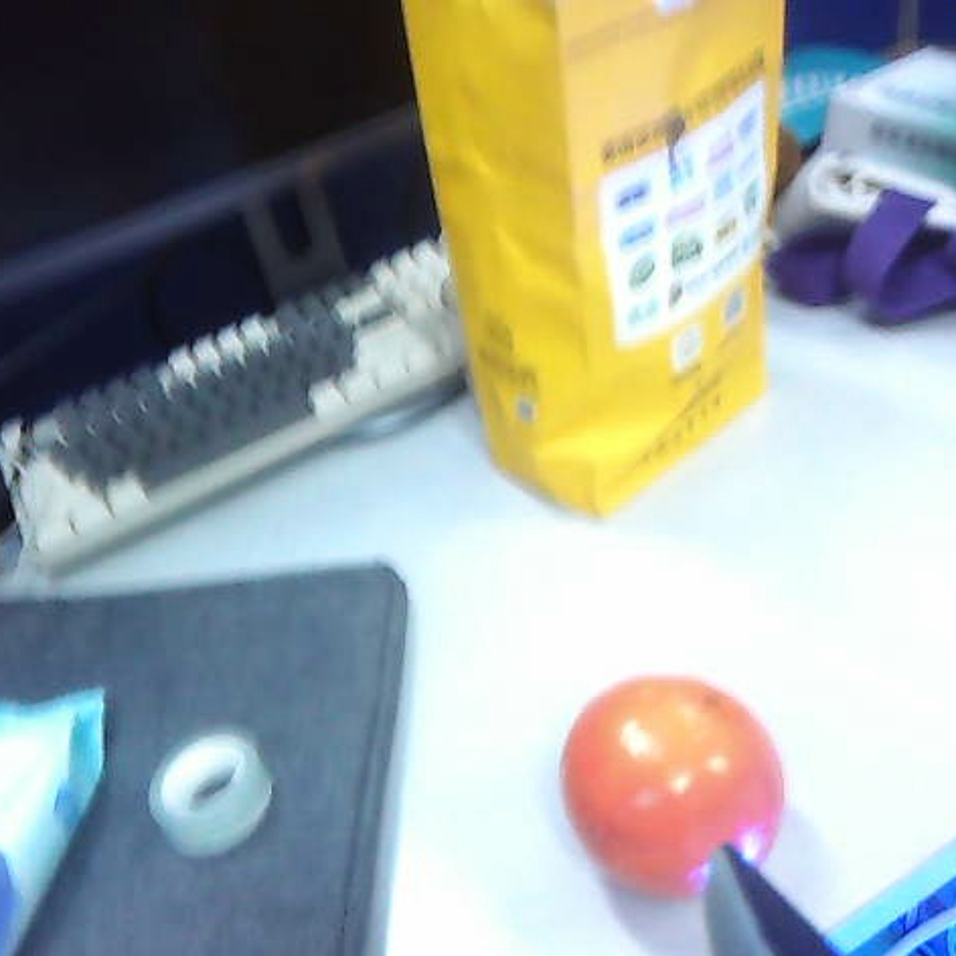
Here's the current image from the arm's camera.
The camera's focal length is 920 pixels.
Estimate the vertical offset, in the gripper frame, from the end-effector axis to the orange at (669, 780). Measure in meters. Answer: 0.149 down
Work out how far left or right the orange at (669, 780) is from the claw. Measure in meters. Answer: 0.081 to the right
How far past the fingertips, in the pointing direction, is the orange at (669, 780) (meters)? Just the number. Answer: 0.152
